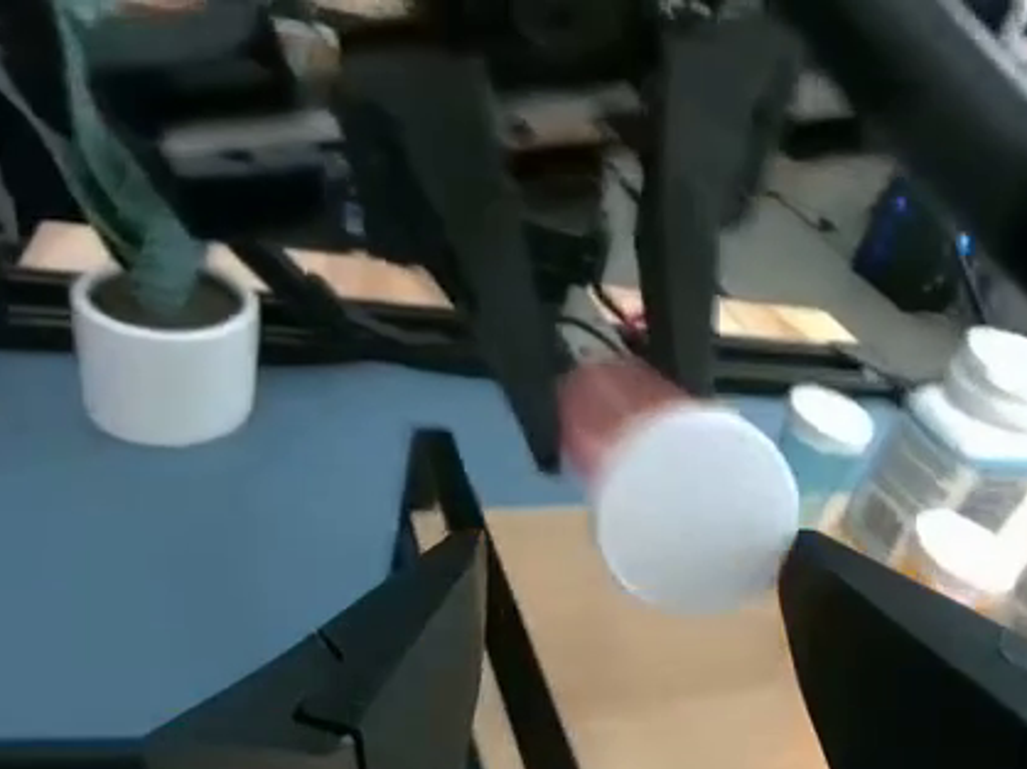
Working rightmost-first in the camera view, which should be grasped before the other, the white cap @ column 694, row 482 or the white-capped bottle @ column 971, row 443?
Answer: the white-capped bottle
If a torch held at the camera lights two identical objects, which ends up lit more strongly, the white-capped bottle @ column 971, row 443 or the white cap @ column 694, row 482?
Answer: the white cap
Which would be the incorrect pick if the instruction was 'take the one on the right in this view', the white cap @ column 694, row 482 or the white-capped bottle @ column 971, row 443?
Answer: the white cap
